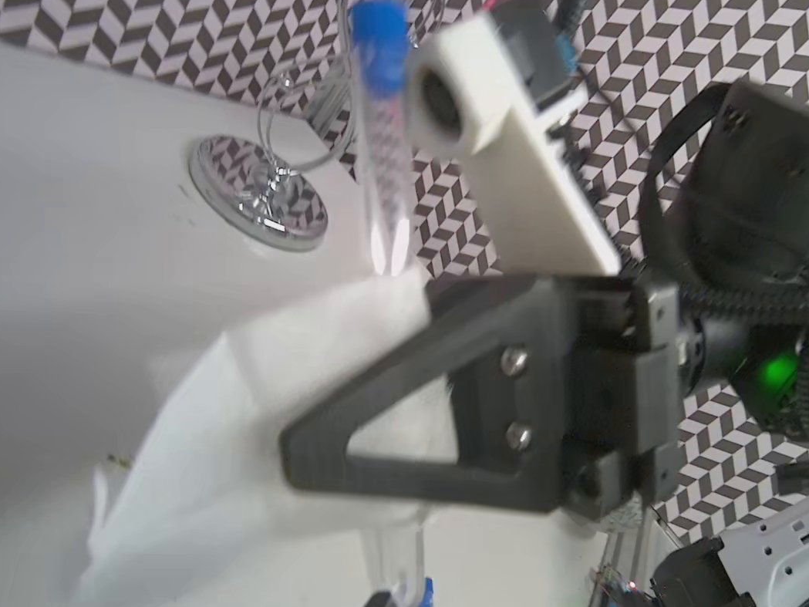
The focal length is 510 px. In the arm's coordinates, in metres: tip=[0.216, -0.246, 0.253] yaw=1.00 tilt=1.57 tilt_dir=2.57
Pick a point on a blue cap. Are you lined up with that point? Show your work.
Blue cap: at (380, 16)
Where the gripper would land, going straight down: below the picture
Gap right in the picture ≈ -0.081 m
Gap up in the picture ≈ 0.115 m
Picture right, in the arm's axes = (cos(yaw), sin(yaw)) = (cos(1.00), sin(1.00)) = (0.540, 0.841)
Picture up, in the arm's axes = (-sin(yaw), cos(yaw)) = (-0.841, 0.540)
Move = gap right × picture right + gap up × picture up = -0.081 × (0.540, 0.841) + 0.115 × (-0.841, 0.540) = (-0.140, -0.006) m
Goal = tip + move = (0.216, -0.246) + (-0.140, -0.006) = (0.076, -0.252) m
Distance to move = √((-0.140)² + (-0.006)²) = 0.140 m
Lined up (within 0.02 m)? 0.140 ≥ 0.02, so no
